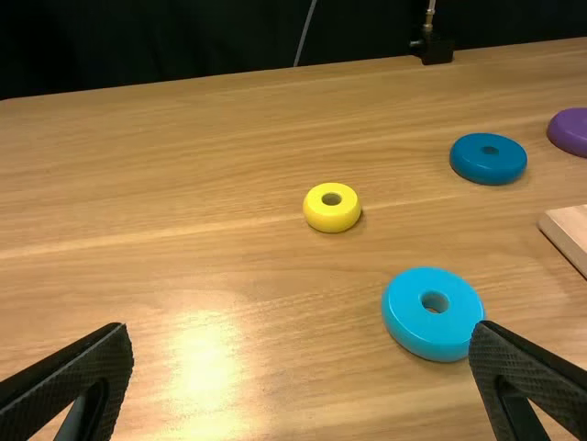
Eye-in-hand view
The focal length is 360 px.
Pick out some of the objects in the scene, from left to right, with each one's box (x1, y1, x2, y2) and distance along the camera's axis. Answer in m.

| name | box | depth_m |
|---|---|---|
| yellow ring | [303, 183, 361, 232] | 0.290 |
| light blue ring | [382, 267, 485, 362] | 0.203 |
| light blue ring | [449, 133, 527, 186] | 0.326 |
| wooden block | [538, 205, 587, 277] | 0.258 |

